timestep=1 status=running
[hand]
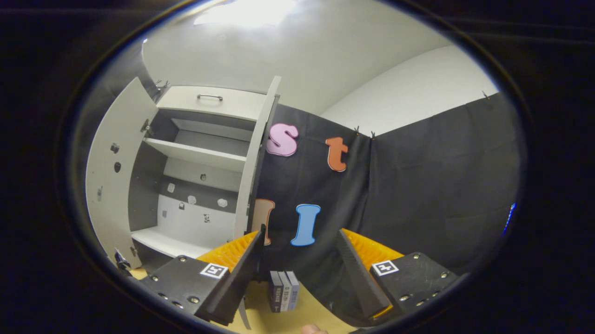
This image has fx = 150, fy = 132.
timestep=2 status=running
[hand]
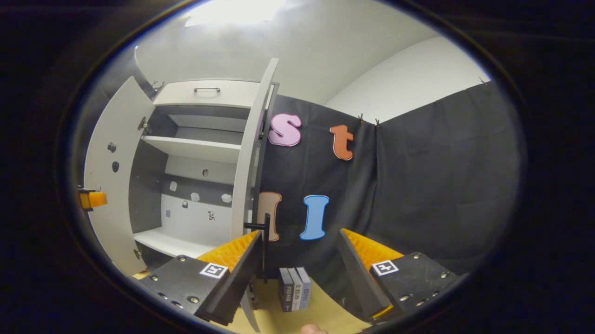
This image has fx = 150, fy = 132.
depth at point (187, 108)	40.6 centimetres.
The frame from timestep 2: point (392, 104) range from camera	94.7 centimetres.
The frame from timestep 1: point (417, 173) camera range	65.9 centimetres.
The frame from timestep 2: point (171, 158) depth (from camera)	56.7 centimetres.
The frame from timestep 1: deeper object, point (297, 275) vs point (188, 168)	Point (297, 275).
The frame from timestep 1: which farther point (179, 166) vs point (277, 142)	Point (277, 142).
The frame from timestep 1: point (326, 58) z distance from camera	116.2 centimetres.
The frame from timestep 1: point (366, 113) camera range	130.9 centimetres.
